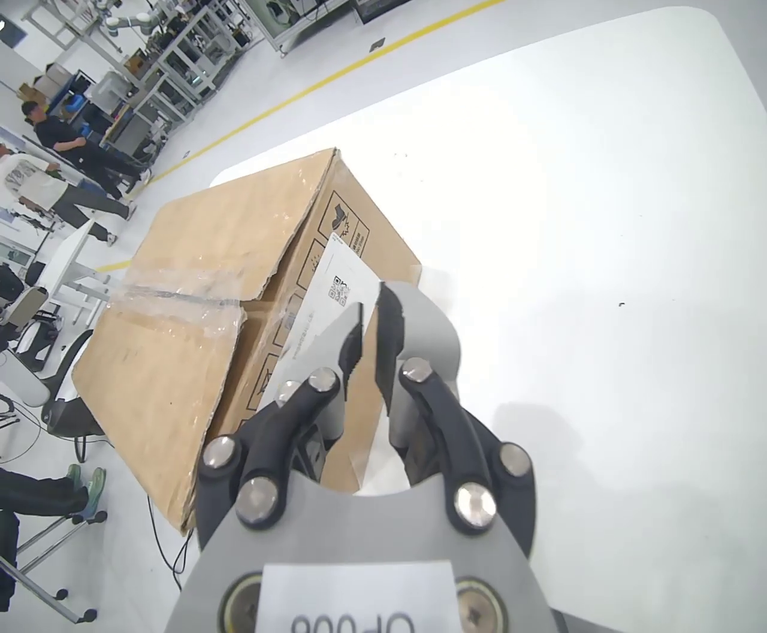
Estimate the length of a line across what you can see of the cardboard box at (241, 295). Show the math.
Physical size ≈ 27.0 cm
Endpoints: (109, 438), (353, 176)
Size in pixels = √((353 - 109)² + (438 - 176)²) = 358 px
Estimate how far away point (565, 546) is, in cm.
17.3
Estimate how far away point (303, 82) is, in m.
2.409
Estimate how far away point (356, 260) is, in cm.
22.5
